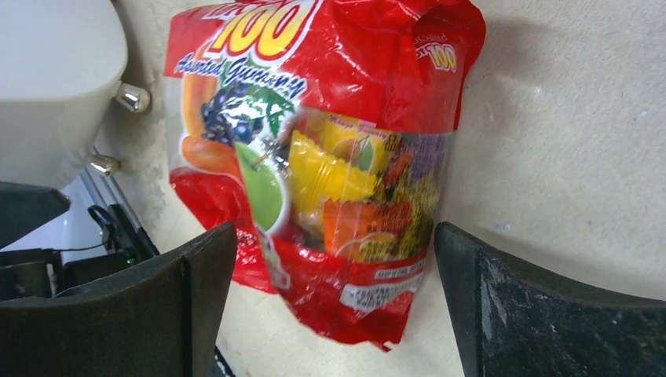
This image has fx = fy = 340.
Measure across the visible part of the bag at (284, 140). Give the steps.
True size ≈ 12.3 cm
Opposite edges: (166, 110), (439, 180)
Size in the image = √((439 - 166)² + (180 - 110)²) = 282 px
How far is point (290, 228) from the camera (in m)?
0.12
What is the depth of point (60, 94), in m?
0.27
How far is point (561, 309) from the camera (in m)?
0.07
